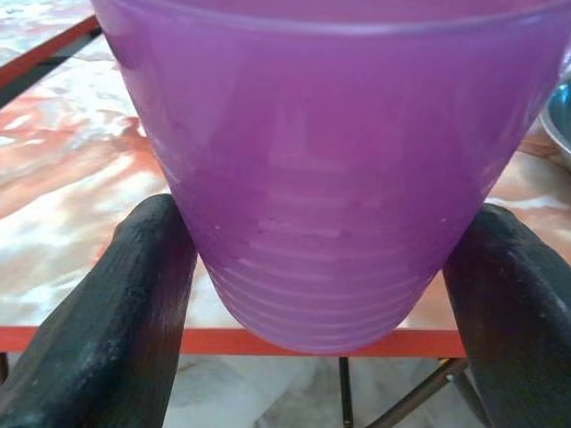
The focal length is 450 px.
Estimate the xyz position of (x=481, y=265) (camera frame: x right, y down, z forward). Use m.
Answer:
(0.034, 0.009, 0.077)

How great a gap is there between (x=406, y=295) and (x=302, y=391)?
887mm

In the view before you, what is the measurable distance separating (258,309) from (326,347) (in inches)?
0.83

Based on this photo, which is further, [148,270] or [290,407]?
[290,407]

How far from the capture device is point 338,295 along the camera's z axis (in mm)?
78

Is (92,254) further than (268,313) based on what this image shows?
Yes

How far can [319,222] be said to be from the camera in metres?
0.061

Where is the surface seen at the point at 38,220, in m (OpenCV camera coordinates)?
(-0.135, 0.003, 0.243)

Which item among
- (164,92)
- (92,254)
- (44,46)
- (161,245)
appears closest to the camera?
(164,92)

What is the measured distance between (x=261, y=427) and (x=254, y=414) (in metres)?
0.031

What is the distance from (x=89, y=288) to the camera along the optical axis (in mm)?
64

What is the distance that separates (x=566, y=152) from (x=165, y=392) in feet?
0.673

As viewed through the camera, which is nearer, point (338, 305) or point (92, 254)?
point (338, 305)

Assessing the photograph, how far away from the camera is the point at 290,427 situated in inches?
33.36

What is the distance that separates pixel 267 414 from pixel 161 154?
2.946ft

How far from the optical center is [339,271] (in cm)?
7.1

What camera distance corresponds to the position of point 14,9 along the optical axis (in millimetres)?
772

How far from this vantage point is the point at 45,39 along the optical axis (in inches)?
23.01

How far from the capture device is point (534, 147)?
262 mm

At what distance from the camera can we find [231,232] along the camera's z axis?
6.9 centimetres

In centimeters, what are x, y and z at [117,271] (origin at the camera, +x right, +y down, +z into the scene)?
(-2.5, 0.9, 6.8)

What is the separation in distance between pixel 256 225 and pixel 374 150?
0.021m

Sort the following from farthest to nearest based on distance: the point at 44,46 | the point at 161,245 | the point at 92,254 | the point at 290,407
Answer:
1. the point at 290,407
2. the point at 44,46
3. the point at 92,254
4. the point at 161,245
